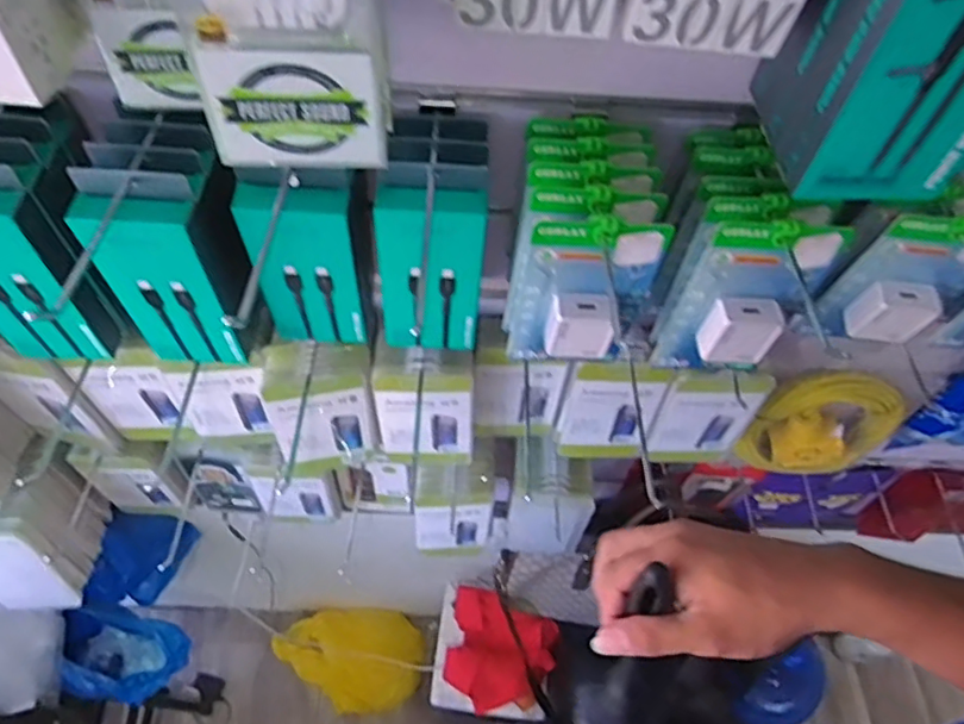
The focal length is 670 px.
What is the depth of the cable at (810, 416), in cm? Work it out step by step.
Edges: (751, 423), (901, 423)
Real size: about 16.9 cm
Size in the image = 901 - 751 = 150 px
Depth = focal length * real size / size in the image = 670 * 16.9 / 150 = 75.5 cm
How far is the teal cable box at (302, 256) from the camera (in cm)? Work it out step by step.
Edges: (302, 170), (302, 340)
Real size: about 12.1 cm
Size in the image = 340 - 170 = 170 px
Depth = focal length * real size / size in the image = 670 * 12.1 / 170 = 47.7 cm
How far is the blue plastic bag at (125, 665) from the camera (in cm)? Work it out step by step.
Edges: (63, 655), (190, 655)
Real size: about 20.1 cm
Size in the image = 190 - 63 = 127 px
Depth = focal length * real size / size in the image = 670 * 20.1 / 127 = 106.0 cm
